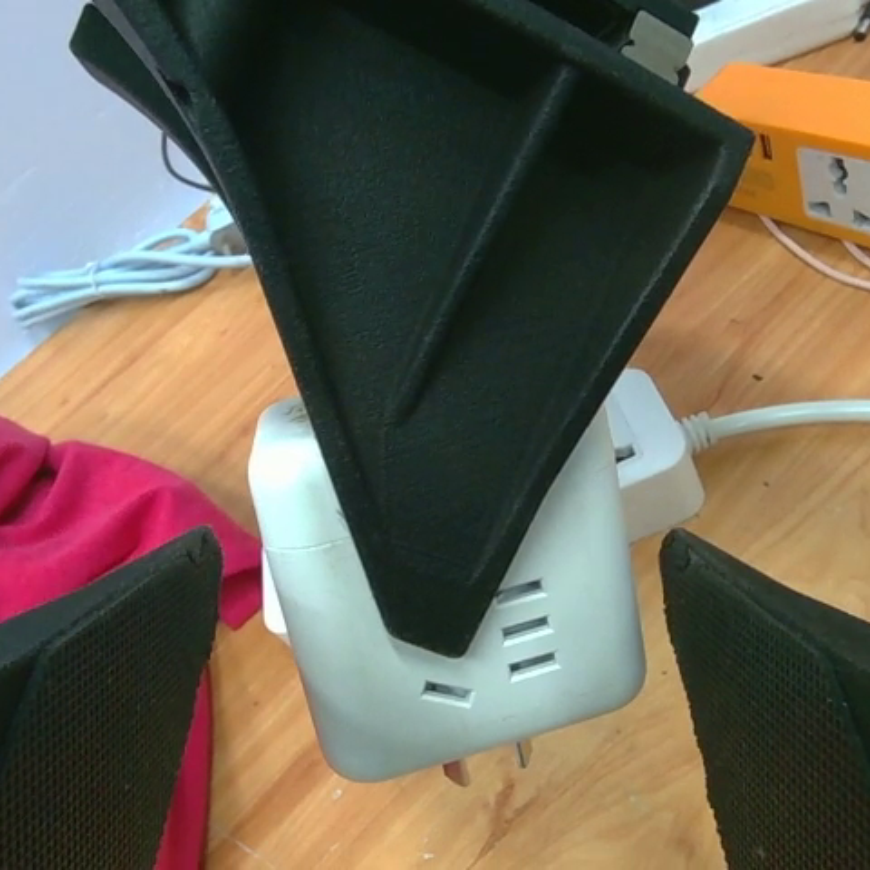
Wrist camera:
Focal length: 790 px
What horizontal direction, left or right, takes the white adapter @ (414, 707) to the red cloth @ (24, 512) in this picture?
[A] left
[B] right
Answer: A
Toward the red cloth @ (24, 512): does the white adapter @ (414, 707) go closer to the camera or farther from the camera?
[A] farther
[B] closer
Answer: A
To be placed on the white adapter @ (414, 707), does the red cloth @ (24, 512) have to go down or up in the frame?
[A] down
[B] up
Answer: A
